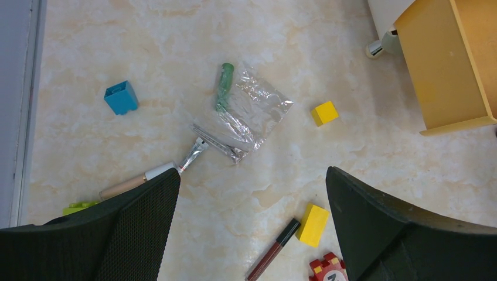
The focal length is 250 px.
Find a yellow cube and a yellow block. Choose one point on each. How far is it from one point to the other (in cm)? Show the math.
Yellow cube: at (323, 113), depth ≈ 34.3 cm
Yellow block: at (309, 232), depth ≈ 32.4 cm
Offset across the image ≈ 15.6 cm
Depth offset = 34.3 − 32.4 = 1.9 cm
Straight-line distance = √(offset across the image² + depth offset²) = √(15.6² + 1.9²) = 15.7 cm
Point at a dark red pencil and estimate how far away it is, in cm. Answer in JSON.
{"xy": [290, 229], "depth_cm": 33.5}
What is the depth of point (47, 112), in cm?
35.4
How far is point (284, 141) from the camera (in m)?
0.36
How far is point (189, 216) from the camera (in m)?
0.34
